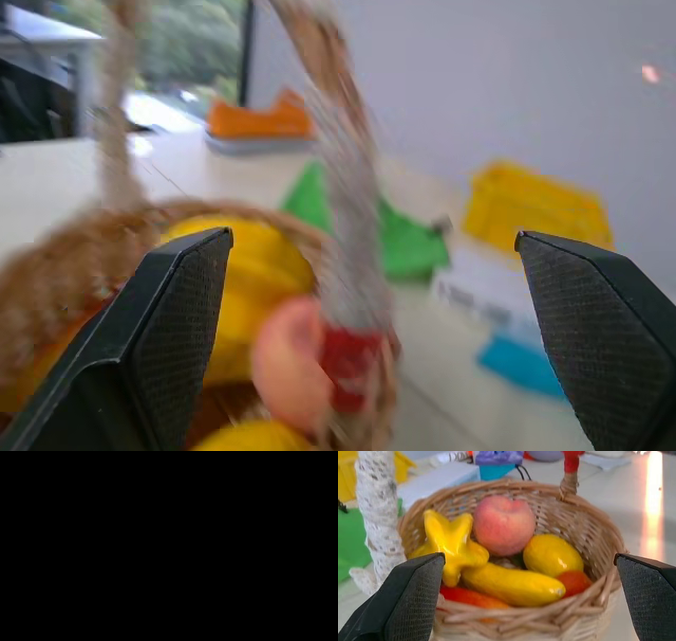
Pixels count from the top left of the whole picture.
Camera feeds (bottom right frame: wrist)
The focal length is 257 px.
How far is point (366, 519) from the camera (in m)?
0.133
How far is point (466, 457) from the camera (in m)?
0.655
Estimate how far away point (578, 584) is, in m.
0.213
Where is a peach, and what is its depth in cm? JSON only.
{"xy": [503, 525], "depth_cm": 25.7}
